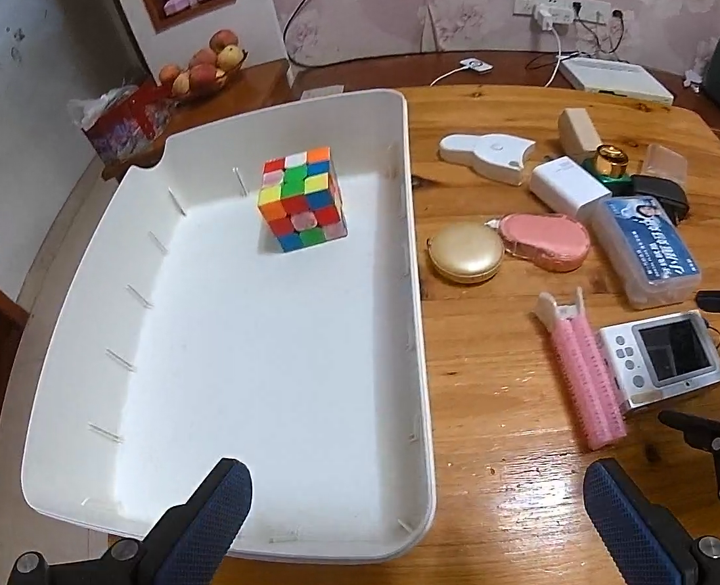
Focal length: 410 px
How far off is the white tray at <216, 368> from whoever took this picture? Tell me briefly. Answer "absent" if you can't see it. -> Depth: 10.8 in.
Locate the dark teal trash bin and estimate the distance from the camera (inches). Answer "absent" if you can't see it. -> absent
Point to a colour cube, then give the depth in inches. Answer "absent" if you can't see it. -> <301, 207>, 11.3 in
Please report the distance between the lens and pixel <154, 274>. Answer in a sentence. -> Its depth is about 13.1 in.
